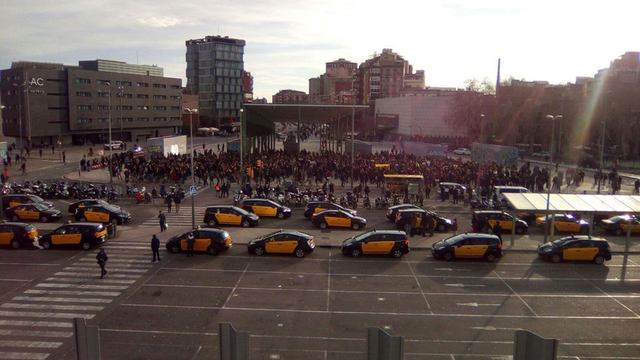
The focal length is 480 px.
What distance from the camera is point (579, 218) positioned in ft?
87.0

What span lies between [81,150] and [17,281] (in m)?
61.7

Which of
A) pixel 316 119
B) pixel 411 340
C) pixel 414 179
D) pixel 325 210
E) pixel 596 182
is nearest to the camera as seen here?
pixel 411 340

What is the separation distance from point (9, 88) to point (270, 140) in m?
40.9

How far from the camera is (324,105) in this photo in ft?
167

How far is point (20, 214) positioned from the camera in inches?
1055

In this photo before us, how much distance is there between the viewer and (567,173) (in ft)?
137

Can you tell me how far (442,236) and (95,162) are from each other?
40576 mm

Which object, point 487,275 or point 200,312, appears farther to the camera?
point 487,275

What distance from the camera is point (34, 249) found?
70.0 ft

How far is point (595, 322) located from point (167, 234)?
18.5m

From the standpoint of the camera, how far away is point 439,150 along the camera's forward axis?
55000mm

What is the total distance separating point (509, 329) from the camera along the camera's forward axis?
43.5ft

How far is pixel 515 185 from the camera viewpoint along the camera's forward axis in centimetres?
3791

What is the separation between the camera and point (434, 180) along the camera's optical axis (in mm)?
38469

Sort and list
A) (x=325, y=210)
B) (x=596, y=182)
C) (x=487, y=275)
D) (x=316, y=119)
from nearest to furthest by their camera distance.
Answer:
(x=487, y=275) → (x=325, y=210) → (x=596, y=182) → (x=316, y=119)

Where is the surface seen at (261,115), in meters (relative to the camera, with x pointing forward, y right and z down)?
(61.09, -7.48, -8.28)

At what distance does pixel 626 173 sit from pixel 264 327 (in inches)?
1970

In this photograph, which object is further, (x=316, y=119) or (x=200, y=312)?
(x=316, y=119)

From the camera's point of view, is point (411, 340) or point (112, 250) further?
point (112, 250)

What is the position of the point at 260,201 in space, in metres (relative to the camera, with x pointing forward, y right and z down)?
(28.47, -3.56, 1.29)

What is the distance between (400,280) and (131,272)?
10148 mm

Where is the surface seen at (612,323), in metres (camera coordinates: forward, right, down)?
(13.83, 8.49, 4.16)
